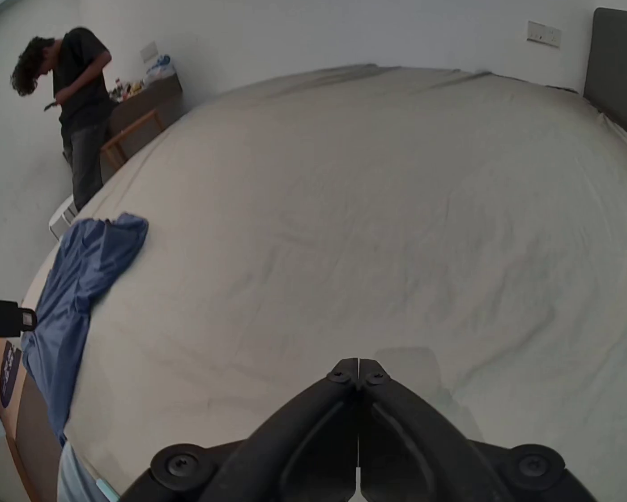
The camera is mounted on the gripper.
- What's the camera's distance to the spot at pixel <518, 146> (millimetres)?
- 360 mm.
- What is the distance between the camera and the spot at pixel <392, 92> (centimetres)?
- It's 64.6 cm away.
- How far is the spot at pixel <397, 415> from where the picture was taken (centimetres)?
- About 6.4 cm.
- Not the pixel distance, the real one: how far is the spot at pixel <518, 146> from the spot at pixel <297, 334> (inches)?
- Somewhere around 20.5 in.
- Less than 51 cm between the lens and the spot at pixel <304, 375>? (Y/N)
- Y
